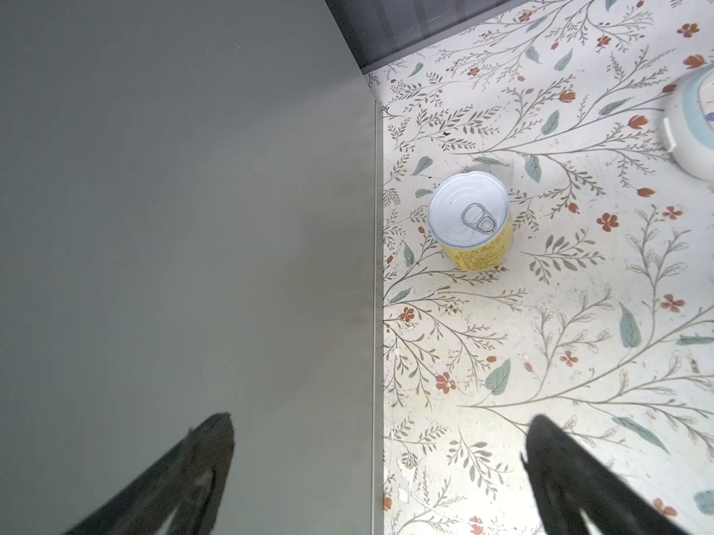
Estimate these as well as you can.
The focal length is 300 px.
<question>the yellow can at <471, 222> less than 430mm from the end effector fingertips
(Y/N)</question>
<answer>Y.</answer>
